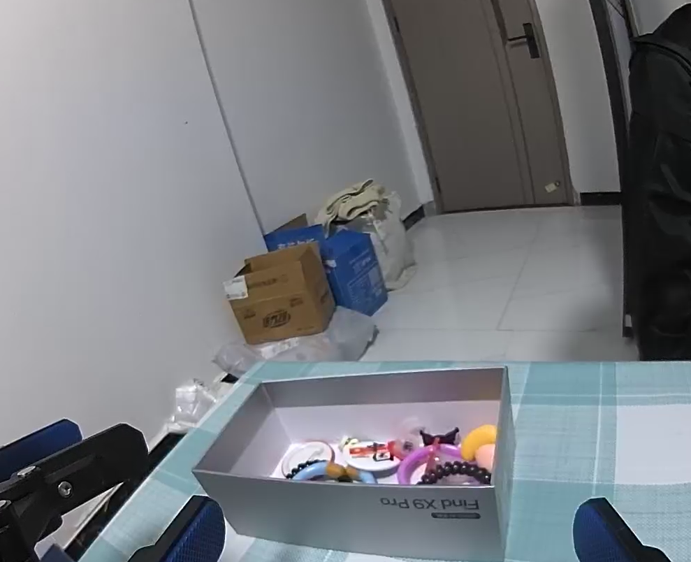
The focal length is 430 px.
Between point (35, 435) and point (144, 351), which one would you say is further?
point (144, 351)

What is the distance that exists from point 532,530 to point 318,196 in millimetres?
1666

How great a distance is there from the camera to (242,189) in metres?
1.409

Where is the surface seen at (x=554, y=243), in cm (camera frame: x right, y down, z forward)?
(89.1, -19.5, 171.9)

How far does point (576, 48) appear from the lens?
1810 mm

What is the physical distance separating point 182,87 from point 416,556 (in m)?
1.379

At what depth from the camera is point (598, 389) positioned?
27.2 cm

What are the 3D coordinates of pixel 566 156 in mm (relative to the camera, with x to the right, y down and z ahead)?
(1174, -748, 2098)

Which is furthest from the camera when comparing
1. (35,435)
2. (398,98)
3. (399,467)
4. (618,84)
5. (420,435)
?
(398,98)

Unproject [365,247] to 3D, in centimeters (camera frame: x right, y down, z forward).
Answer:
(6.6, -11.5, 148.9)

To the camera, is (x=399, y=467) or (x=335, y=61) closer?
(x=399, y=467)

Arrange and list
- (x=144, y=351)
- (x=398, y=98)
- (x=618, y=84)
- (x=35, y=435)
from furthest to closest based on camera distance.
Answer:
(x=398, y=98) → (x=144, y=351) → (x=618, y=84) → (x=35, y=435)

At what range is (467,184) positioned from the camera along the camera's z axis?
2478 millimetres

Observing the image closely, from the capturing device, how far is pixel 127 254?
1048mm

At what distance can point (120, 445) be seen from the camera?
126mm

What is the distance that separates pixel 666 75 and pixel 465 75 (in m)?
2.170

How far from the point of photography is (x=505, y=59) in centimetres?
204.2

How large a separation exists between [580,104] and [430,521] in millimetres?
2384

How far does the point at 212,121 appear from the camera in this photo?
1307 mm

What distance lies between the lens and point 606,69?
716 millimetres

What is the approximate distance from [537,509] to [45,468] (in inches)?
9.30

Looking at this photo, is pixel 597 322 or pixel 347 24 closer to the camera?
pixel 597 322

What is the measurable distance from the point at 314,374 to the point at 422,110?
7.663 feet
